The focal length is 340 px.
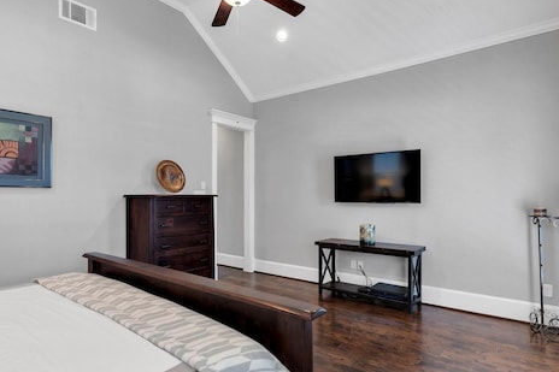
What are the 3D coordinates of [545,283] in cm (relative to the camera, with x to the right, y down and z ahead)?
(250, 94, 344)

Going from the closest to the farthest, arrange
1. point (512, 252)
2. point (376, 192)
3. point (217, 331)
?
point (217, 331) → point (512, 252) → point (376, 192)

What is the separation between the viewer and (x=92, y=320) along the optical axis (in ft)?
4.71

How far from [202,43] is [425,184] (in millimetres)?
3387

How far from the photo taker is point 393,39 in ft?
13.4

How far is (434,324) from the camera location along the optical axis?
3.39 metres

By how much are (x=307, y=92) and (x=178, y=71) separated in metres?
1.84

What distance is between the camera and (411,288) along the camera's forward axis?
12.2 feet

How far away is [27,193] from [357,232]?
371 cm

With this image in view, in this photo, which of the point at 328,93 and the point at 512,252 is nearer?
the point at 512,252

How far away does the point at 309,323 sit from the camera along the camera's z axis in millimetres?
1315

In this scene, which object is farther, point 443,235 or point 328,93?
point 328,93

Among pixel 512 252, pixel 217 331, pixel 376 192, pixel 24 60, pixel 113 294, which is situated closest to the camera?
pixel 217 331

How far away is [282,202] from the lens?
5.31 m

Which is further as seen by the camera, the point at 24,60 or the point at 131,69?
the point at 131,69

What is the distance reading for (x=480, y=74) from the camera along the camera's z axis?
12.6ft

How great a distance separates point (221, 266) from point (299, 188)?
6.93 feet

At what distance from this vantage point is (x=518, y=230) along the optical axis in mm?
3583

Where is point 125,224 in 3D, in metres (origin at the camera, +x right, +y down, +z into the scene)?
(-1.69, 0.43, 3.63)

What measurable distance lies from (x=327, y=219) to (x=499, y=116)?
225 centimetres

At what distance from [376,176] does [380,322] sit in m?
1.75

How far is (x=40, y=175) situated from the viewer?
9.67ft

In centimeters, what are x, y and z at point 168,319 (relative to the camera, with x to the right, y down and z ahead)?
(-48, 57, 141)
